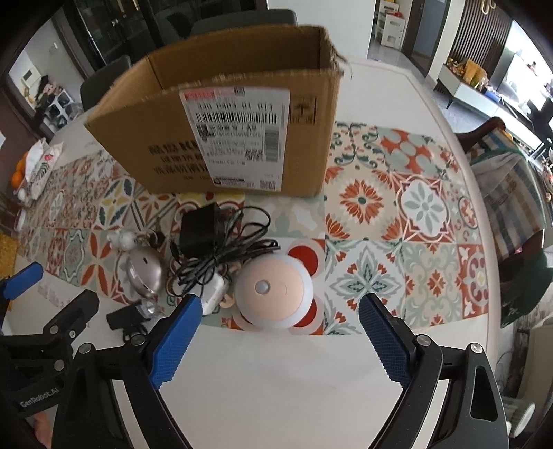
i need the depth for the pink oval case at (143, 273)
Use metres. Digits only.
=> 0.192
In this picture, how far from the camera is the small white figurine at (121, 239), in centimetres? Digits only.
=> 21.1
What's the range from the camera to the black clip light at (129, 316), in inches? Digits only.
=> 7.0
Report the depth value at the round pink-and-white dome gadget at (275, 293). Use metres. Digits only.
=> 0.174
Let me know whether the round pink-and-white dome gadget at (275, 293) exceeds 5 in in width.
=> Nope.
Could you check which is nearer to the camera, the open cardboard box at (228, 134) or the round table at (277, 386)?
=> open cardboard box
